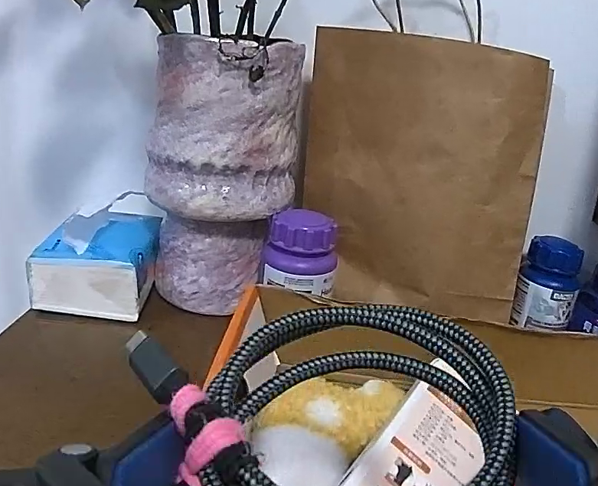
camera-nearest of the brown wooden worktop near x=11, y=379 and pixel x=14, y=167	The brown wooden worktop near x=11, y=379
pixel x=39, y=39 depth value	58 cm
pixel x=403, y=30 camera distance	51 cm
nearer of pixel x=210, y=104 and pixel x=574, y=297	Pixel x=210, y=104
pixel x=569, y=50 range from camera	48 cm
pixel x=225, y=180 z distance from camera	46 cm
